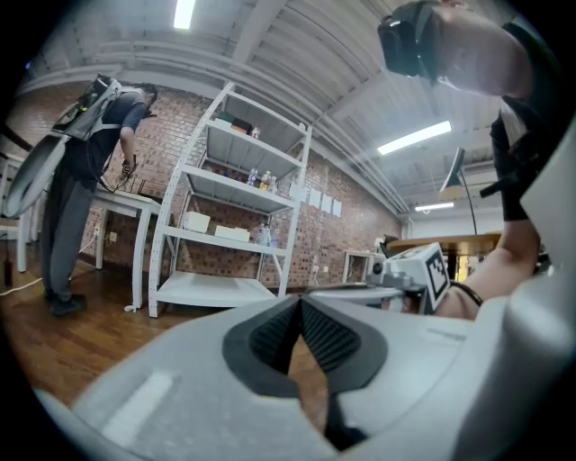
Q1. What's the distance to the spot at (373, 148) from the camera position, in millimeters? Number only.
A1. 2275

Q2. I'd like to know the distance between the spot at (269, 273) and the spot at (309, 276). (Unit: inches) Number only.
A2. 26.0

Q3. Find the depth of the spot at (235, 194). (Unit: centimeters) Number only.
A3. 116.7

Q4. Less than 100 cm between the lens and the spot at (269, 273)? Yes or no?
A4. No

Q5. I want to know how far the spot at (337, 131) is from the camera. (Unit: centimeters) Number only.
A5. 190.7

